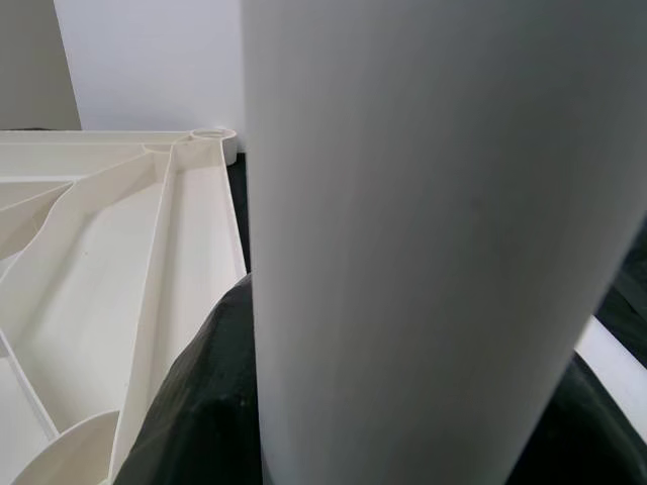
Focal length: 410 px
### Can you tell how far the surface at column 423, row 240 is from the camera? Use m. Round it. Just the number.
0.05

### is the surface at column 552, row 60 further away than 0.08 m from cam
No.

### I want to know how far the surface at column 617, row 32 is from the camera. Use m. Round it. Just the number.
0.04

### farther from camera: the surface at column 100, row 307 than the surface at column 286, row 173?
Yes.

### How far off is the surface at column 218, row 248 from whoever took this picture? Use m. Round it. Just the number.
0.29

